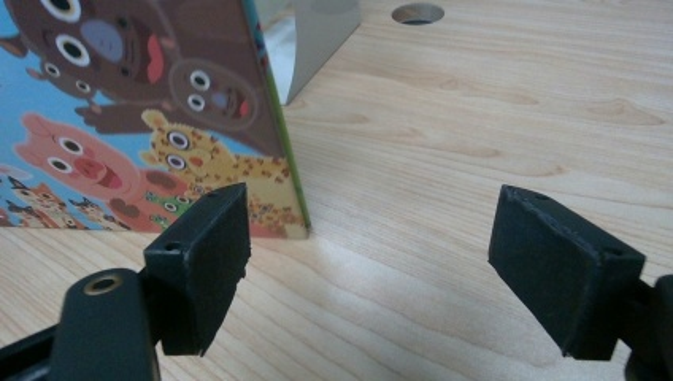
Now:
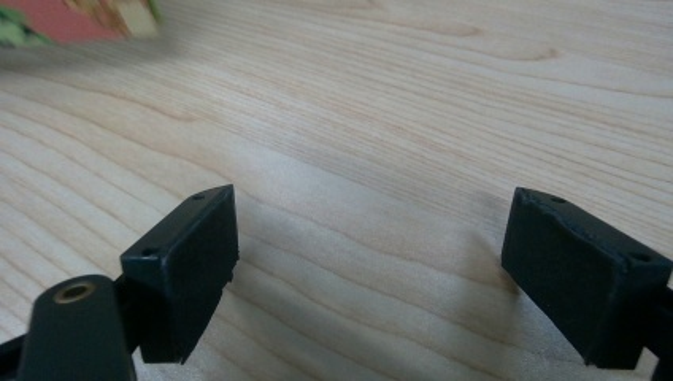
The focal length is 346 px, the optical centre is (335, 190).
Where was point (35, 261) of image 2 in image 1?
hidden
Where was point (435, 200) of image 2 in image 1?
[469, 290]
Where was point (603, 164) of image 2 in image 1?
hidden
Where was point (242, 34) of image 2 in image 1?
[319, 158]
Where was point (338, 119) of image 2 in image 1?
[393, 225]
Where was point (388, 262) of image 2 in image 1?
[434, 337]
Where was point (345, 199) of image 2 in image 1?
[400, 287]
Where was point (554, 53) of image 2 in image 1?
[561, 170]
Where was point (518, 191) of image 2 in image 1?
on the gripper
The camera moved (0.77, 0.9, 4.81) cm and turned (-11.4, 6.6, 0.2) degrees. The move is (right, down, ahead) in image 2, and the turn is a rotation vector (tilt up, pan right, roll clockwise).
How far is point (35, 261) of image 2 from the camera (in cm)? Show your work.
Match in image 1: hidden, so can't triangulate
Depth by eye ≈ 10.5 cm
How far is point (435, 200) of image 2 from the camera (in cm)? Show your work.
Match in image 1: (469, 290)
Lens distortion: small
With the camera's turn undone = (469, 290) rotated by (11.4, -6.6, -0.2) degrees = (421, 216)
Parallax in y = 216 - 200 = 16 px
Pixels from centre = 216 - 190 = 26 px
Depth = (focal length * move down - pixels from centre * move ahead) / parallax = (346 * 0.9 - 26 * 4.81) / 16 = (311.4 - 125.06) / 16 = 186.34 / 16 = 11.6 cm
